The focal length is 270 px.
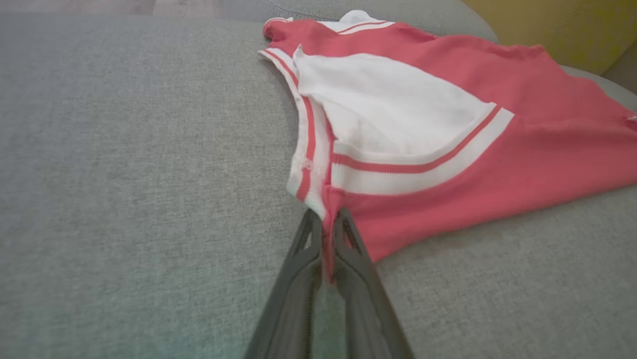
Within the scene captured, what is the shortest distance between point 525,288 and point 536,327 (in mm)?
18

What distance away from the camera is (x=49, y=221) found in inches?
3.97

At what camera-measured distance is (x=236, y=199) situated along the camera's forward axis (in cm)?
12.1

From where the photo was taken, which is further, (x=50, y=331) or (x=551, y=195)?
(x=551, y=195)

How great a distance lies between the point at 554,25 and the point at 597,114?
0.456 meters

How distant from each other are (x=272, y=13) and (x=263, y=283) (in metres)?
0.447

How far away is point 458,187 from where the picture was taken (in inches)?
5.42

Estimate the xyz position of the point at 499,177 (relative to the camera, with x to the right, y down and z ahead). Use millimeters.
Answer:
(108, -1, 152)

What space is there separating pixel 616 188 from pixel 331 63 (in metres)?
0.236

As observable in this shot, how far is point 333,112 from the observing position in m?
0.131

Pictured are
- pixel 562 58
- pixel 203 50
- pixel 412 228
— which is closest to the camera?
pixel 412 228

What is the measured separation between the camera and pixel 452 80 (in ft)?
0.760

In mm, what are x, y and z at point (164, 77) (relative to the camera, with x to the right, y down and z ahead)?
(-97, -64, 171)

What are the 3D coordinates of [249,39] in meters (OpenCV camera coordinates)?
(-0.058, -0.117, 0.230)

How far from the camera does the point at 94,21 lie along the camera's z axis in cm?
21.4

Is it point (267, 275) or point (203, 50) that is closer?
point (267, 275)

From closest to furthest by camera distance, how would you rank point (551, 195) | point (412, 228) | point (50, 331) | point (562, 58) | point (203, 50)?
point (50, 331)
point (412, 228)
point (551, 195)
point (203, 50)
point (562, 58)

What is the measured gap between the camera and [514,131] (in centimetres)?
16.8

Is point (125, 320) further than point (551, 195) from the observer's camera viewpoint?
No

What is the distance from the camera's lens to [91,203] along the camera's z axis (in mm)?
108

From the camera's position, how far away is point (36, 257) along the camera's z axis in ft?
0.302

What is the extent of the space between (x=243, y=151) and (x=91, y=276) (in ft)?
0.263

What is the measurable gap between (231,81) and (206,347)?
6.04 inches
